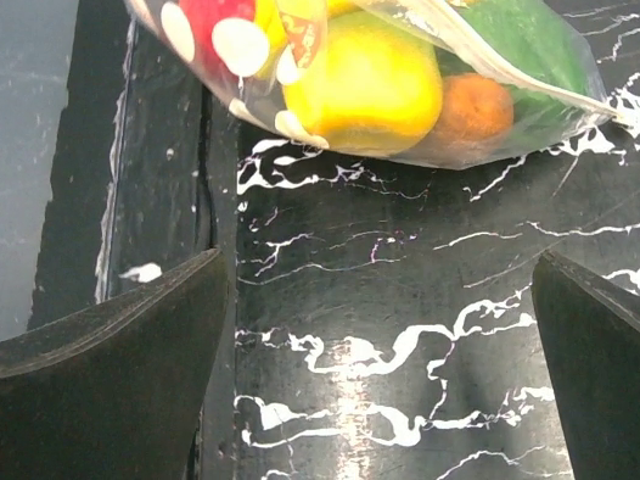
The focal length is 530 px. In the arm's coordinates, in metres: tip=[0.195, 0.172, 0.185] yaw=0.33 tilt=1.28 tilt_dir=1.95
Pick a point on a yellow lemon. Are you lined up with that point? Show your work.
Yellow lemon: at (368, 84)
Going straight down, the gripper lands at: (424, 341)
Error right in the image ≈ -0.011 m
Error up in the image ≈ 0.086 m
Image right, in the arm's axes = (cos(yaw), sin(yaw)) = (cos(0.33), sin(0.33)) = (0.946, 0.324)
Image up, in the arm's axes = (-sin(yaw), cos(yaw)) = (-0.324, 0.946)
Move = error right × image right + error up × image up = -0.011 × (0.946, 0.324) + 0.086 × (-0.324, 0.946) = (-0.038, 0.078) m
Goal = tip + move = (0.195, 0.172) + (-0.038, 0.078) = (0.157, 0.250) m
Length of the move = √((-0.038)² + 0.078²) = 0.087 m
Lined up (within 0.02 m)? 0.087 ≥ 0.02, so no
